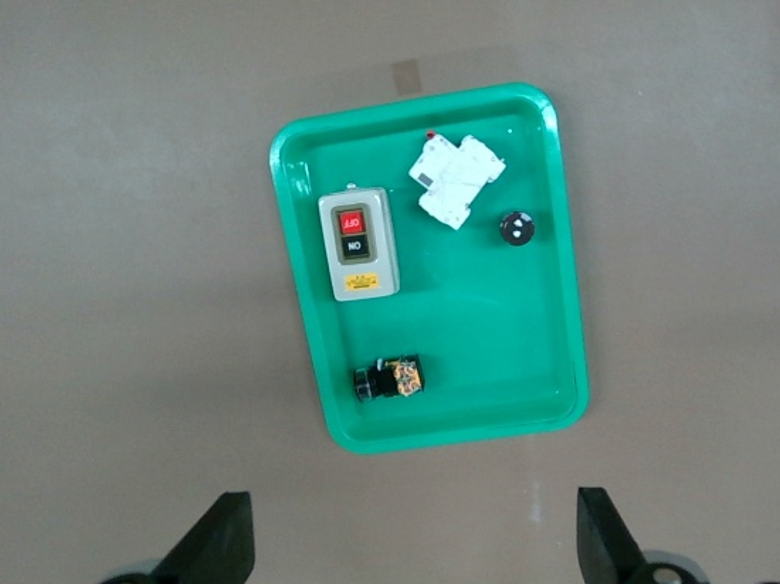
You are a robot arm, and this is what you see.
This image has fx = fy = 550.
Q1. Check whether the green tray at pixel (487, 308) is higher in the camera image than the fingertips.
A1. yes

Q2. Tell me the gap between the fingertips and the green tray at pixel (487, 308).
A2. 391 millimeters

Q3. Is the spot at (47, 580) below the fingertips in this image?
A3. yes

